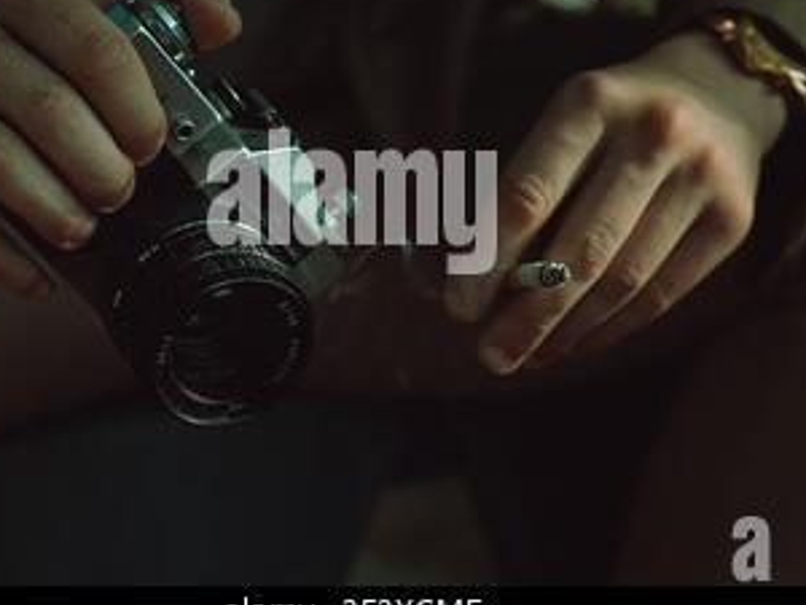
Give me the direct distance from the wristwatch near x=764, y=60 to the camera lens near x=213, y=318.
Approximately 221mm
What's the depth to the wristwatch?
Approximately 1008mm
Under 2000mm from the camera, the camera lens? Answer yes or no.
Yes
